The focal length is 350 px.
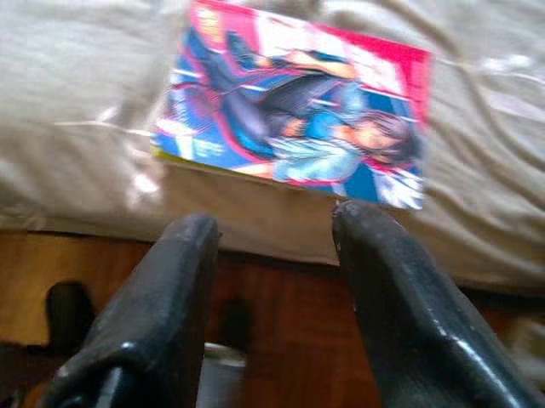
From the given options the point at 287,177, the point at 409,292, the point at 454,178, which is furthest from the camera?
the point at 454,178

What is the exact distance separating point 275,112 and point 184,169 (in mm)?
93

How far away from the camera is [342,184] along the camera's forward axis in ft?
0.928

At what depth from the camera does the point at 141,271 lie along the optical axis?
0.066 m

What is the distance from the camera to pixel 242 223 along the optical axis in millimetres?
318

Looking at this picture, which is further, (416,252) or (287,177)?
(287,177)

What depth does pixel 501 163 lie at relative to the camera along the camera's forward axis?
12.48 inches

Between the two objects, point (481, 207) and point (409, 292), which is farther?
point (481, 207)

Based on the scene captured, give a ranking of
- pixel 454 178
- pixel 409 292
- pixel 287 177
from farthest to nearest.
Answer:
pixel 454 178, pixel 287 177, pixel 409 292

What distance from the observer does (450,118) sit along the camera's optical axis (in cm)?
32.7

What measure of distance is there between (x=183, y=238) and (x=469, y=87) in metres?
0.358

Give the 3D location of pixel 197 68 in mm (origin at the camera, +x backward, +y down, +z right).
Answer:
(-290, -114, -61)

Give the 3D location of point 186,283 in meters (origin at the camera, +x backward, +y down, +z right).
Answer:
(-0.064, 0.015, -0.015)

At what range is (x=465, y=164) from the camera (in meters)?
0.322

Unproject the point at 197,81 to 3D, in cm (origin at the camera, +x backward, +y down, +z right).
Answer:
(-28.8, -10.2, -6.1)

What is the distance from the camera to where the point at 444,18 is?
344 mm

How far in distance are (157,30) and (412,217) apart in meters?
0.287

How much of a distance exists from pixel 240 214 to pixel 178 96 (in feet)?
0.379

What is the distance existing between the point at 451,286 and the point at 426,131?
299 millimetres

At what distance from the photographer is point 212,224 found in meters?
0.090

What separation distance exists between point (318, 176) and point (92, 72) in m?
0.214

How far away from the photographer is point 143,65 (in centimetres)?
29.6
